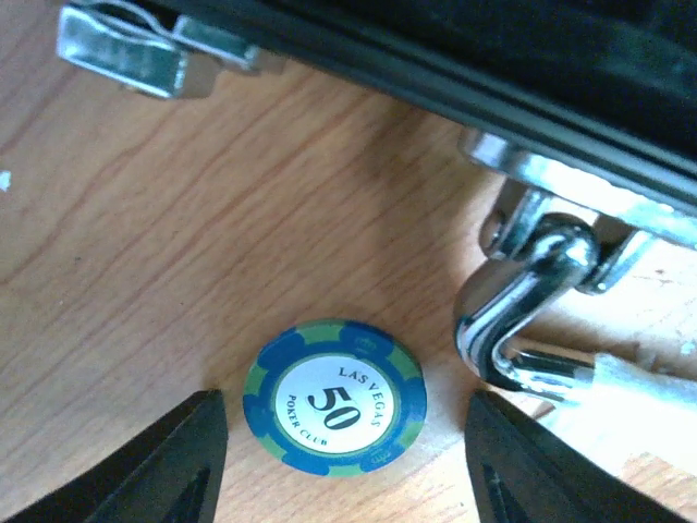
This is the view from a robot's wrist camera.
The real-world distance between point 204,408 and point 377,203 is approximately 5 cm.
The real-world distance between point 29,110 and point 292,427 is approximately 8 cm.
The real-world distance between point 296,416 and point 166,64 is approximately 7 cm.
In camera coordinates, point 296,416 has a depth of 9 cm.
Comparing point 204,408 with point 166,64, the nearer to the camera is point 166,64.
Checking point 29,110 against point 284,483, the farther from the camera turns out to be point 284,483.
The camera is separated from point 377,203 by 8 cm.
